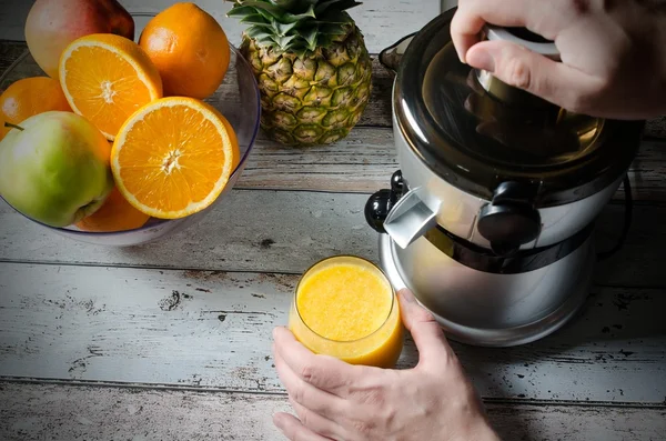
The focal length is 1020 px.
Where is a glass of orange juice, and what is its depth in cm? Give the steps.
Pixel: (347, 312)
Edges: (303, 274), (399, 354)
Size in pixels = sqrt((399 - 303)^2 + (354 - 274)^2) = 125 px
Physical size ≈ 9.4 cm
Distance = focal length * physical size / size in pixels = 1020 * 9.4 / 125 = 76.7 cm
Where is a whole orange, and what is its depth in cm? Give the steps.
Pixel: (113, 216)
Edges: (77, 223), (149, 216)
Size in pixels = sqrt((149 - 77)^2 + (223 - 216)^2) = 72 px
Physical size ≈ 5.8 cm
Distance = focal length * physical size / size in pixels = 1020 * 5.8 / 72 = 82.2 cm
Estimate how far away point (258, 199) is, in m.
0.91
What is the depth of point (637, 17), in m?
0.64
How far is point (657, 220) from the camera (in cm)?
88.7
